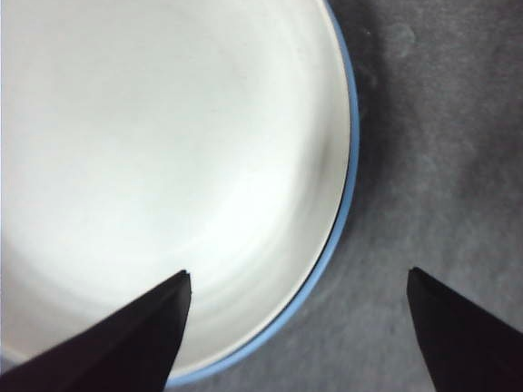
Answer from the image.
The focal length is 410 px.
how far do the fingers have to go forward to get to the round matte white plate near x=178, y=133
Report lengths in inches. 2.8
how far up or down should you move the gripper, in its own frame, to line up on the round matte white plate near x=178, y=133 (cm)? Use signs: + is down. -2.8
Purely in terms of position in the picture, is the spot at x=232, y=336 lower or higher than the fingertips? lower
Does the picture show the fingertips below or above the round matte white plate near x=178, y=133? below
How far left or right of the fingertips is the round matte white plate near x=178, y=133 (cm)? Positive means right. -5.3
